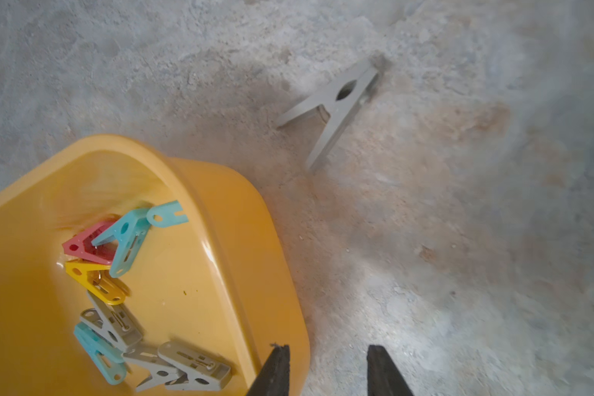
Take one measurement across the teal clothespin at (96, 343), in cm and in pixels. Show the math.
Real span ≈ 5.3 cm
Opposite edges: (82, 323), (123, 379)
Apparent span = √((123 − 82)² + (379 − 323)²) = 69 px
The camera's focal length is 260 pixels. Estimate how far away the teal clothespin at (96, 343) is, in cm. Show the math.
Distance = focal length × real span / apparent span = 260 × 5.3 / 69 = 20.0 cm
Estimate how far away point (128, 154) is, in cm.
9.6
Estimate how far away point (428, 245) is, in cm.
13.1
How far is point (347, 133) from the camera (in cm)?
13.7
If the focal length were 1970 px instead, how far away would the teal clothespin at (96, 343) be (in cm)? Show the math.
Distance = focal length × real span / apparent span = 1970 × 5.3 / 69 = 151.3 cm
